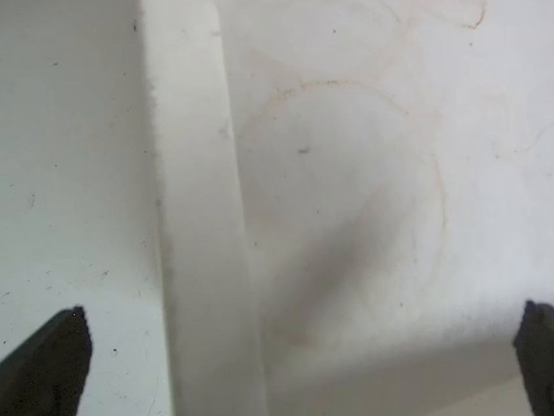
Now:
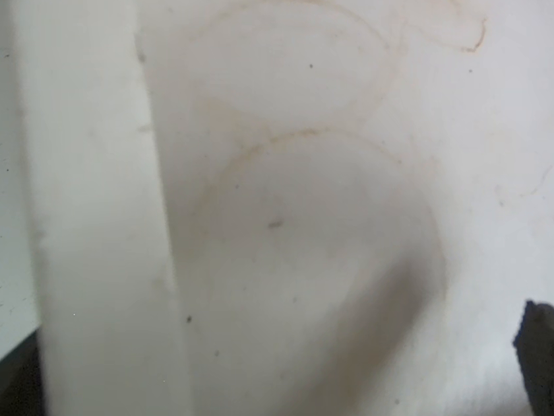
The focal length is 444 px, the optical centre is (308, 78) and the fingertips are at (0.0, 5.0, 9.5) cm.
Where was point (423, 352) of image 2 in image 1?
[425, 269]
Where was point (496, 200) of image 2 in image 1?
[493, 153]
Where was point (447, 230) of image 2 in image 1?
[448, 172]
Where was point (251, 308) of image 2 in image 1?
[283, 213]
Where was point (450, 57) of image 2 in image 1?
[452, 32]
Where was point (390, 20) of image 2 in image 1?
out of view
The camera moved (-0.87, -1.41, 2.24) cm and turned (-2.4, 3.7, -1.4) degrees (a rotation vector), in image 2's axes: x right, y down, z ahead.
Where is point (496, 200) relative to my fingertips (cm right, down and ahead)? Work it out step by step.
In image 1: (493, 153)
Lens distortion: small
Without the rotation = (493, 153) rotated by (2.4, -3.7, 1.4) degrees = (458, 136)
Shift in y = 136 - 200 = -64 px
Pixels from centre = 136 - 78 = 58 px
Depth = (focal length * move down - pixels from centre * move ahead) / shift = (444 * (-1.41) - 58 * 2.24) / (-64) = (-626.04 - 129.92) / (-64) = -755.96 / (-64) = 11.8 cm
Right of the camera ≈ 5.0 cm
Down from the camera ≈ 3.0 cm
Offset = (right, down, depth) - fingertips = (5.0, 3.0, 11.8) - (0.0, 5.0, 9.5) = (5.0, -2.0, 2.3) cm
Between the fingers? no
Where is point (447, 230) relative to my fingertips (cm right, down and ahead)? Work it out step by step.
In image 1: (448, 172)
Lens distortion: small
Without the rotation = (448, 172) rotated by (2.4, -3.7, 1.4) degrees = (414, 154)
Shift in y = 154 - 230 = -76 px
Pixels from centre = 154 - 78 = 76 px
Depth = (focal length * move down - pixels from centre * move ahead) / shift = (444 * (-1.41) - 76 * 2.24) / (-76) = (-626.04 - 170.24) / (-76) = -796.28 / (-76) = 10.5 cm
Right of the camera ≈ 3.3 cm
Down from the camera ≈ 3.4 cm
Offset = (right, down, depth) - fingertips = (3.3, 3.4, 10.5) - (0.0, 5.0, 9.5) = (3.3, -1.6, 1.0) cm
Between the fingers? no
